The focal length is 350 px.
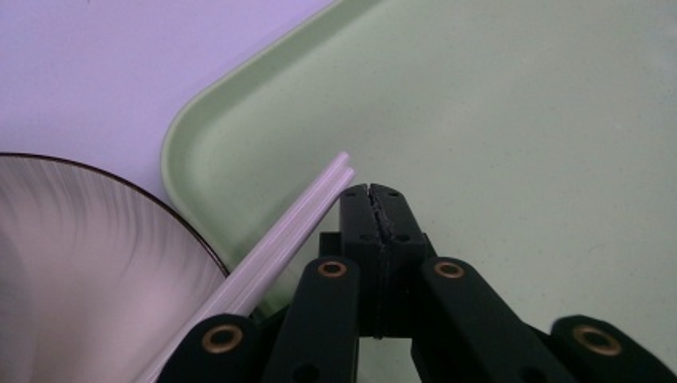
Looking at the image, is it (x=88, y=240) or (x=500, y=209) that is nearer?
(x=88, y=240)

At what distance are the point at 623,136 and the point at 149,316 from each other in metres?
0.197

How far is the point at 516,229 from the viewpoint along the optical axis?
0.428ft

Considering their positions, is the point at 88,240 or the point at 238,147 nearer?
the point at 88,240

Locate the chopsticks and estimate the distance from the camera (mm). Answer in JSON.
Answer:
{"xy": [296, 222], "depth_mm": 94}

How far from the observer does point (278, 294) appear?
0.320ft

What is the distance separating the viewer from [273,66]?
15.4cm

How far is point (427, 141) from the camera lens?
14.6cm

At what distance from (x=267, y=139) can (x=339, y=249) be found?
0.075m

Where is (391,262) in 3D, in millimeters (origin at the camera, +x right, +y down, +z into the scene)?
(12, 16, 77)

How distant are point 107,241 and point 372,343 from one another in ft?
0.298

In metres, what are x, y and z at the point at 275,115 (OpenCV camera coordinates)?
(-0.027, -0.033, 0.150)

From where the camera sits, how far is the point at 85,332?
10.8cm

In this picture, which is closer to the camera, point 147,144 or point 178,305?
point 178,305

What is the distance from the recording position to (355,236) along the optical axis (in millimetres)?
79

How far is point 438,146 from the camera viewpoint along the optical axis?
0.145m

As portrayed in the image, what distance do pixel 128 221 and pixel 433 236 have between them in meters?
0.103

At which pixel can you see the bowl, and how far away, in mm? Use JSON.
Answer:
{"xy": [79, 256], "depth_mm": 113}

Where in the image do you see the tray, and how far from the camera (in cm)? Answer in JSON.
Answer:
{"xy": [518, 120], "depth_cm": 15.1}

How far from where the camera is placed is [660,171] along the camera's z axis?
14.1cm
